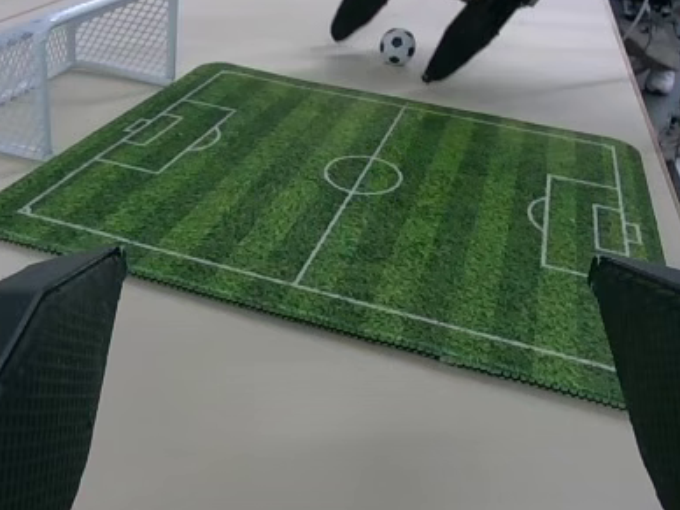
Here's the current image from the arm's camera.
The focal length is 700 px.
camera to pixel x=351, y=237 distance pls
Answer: 0.248 m
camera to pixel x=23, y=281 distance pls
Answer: 0.075 m
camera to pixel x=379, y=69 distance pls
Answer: 0.408 m
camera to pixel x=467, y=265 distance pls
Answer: 0.239 m
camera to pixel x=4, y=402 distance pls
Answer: 0.063 m
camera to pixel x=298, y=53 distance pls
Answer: 0.420 m
